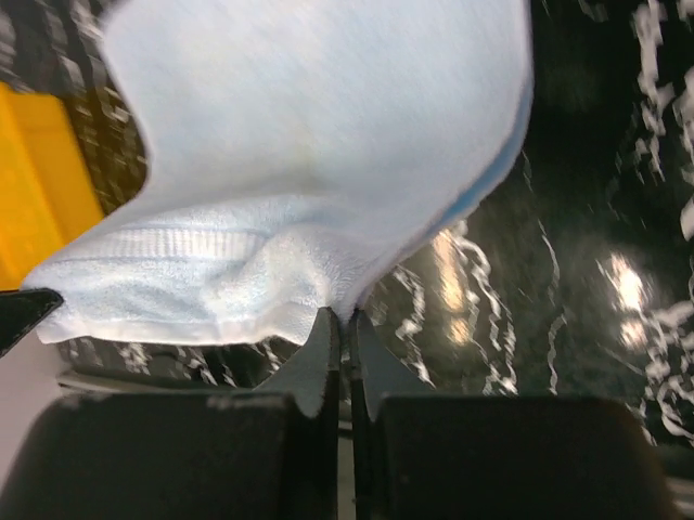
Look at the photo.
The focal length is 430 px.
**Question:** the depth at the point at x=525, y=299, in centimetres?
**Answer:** 27.1 centimetres

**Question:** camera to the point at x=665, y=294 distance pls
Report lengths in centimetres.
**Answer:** 23.0 centimetres

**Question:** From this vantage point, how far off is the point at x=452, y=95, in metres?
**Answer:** 0.244 metres

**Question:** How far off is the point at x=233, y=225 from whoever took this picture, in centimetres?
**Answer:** 25.8 centimetres

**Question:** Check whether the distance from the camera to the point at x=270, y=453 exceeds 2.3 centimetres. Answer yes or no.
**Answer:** yes

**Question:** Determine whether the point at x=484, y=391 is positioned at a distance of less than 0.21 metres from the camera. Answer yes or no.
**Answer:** no

